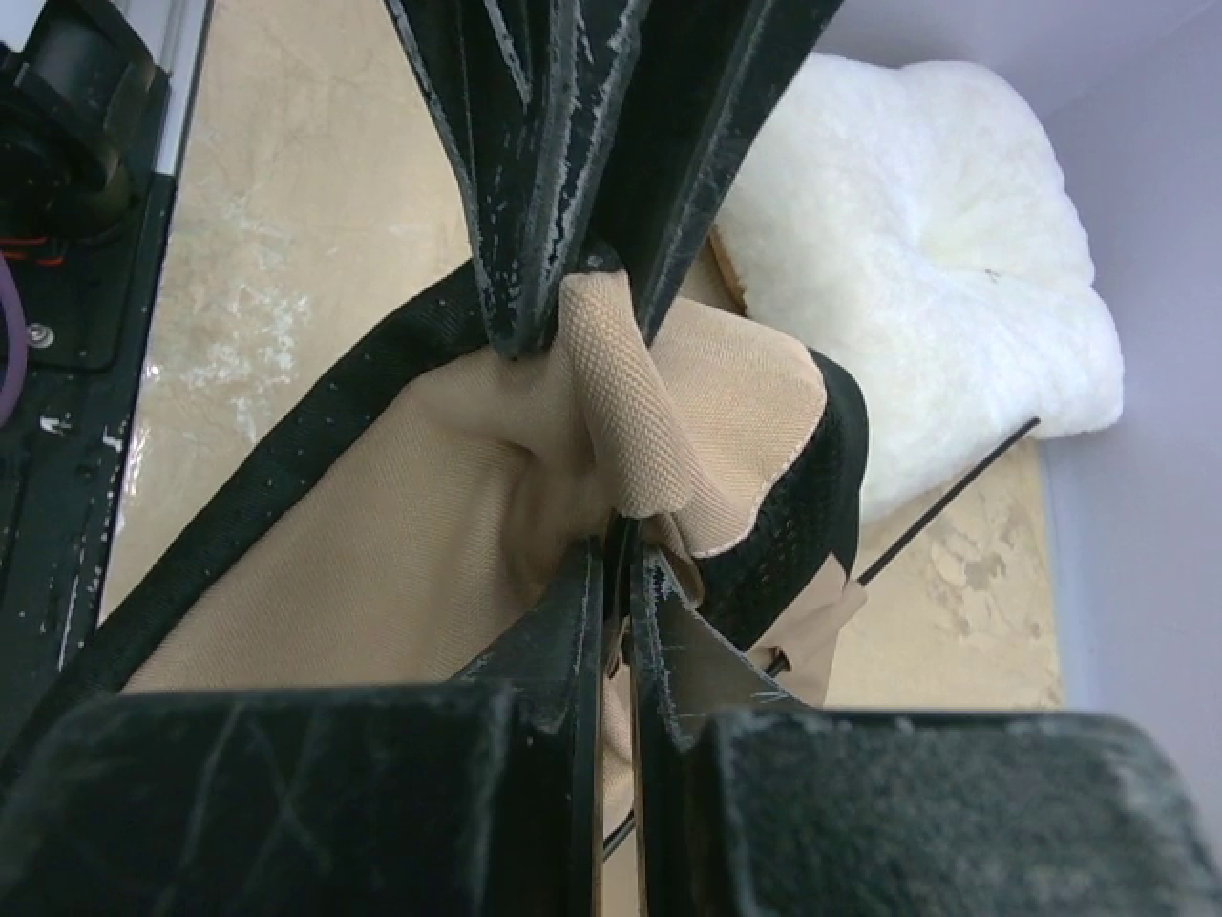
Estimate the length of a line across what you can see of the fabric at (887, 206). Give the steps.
Physical span ≈ 30.8 cm
Opposite edges: (827, 56), (985, 451)
Apparent span = √((985 - 827)² + (451 - 56)²) = 425 px
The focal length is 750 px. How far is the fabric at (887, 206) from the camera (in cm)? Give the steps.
Distance from the camera = focal length × physical span / apparent span = 750 × 30.8 / 425 = 54.4 cm
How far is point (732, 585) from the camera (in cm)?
19.0
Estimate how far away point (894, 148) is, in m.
0.546
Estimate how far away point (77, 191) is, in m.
0.366
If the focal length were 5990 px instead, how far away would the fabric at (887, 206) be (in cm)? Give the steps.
Distance from the camera = focal length × physical span / apparent span = 5990 × 30.8 / 425 = 434.1 cm
